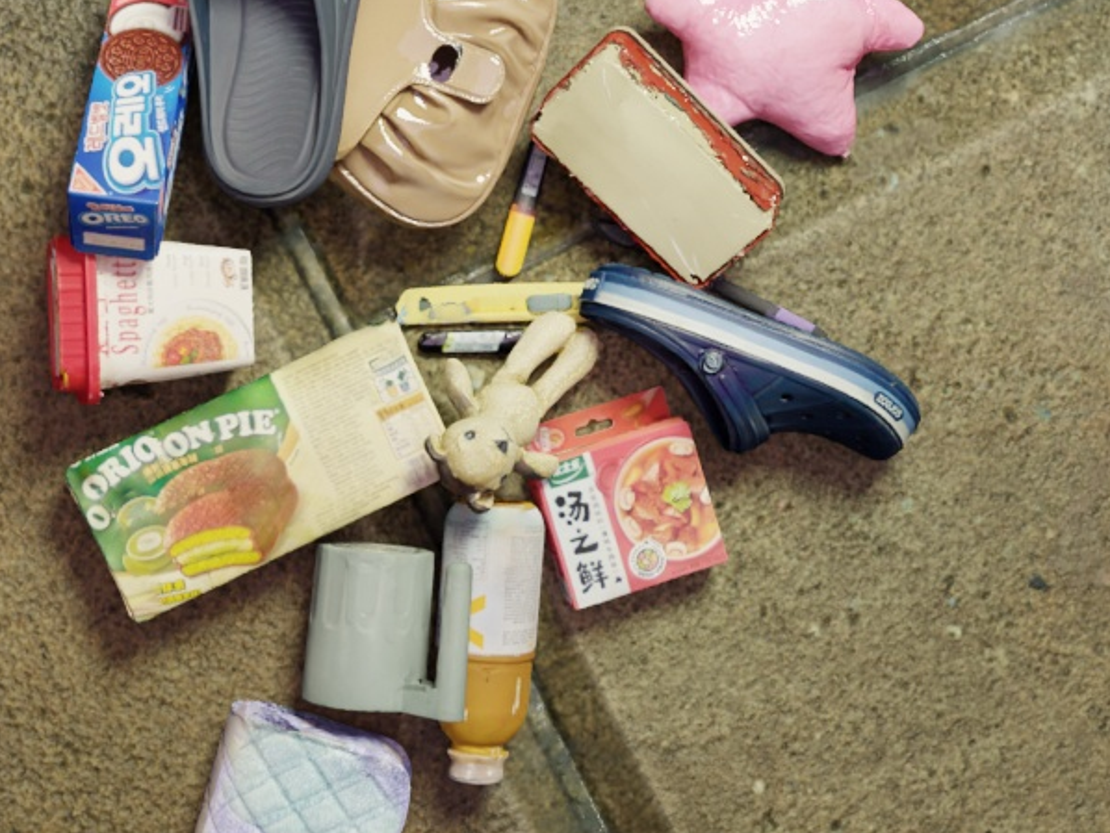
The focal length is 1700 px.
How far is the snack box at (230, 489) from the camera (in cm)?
113.8
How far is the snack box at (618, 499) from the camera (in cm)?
117.5
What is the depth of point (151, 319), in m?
1.053
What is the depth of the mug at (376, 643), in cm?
112.5
